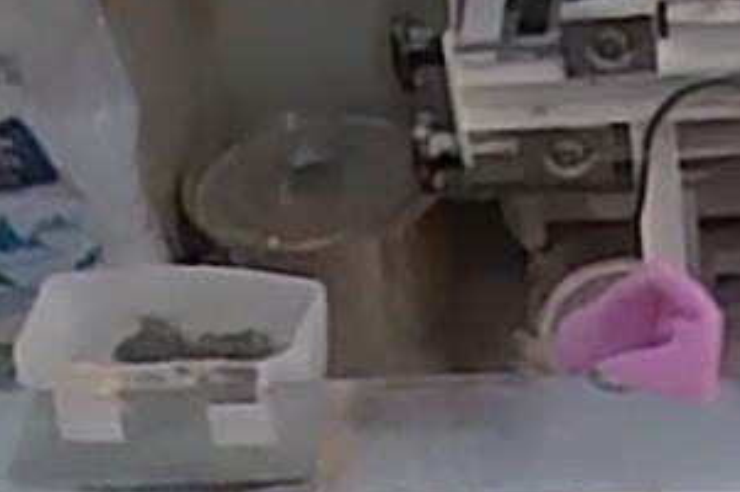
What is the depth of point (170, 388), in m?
0.934
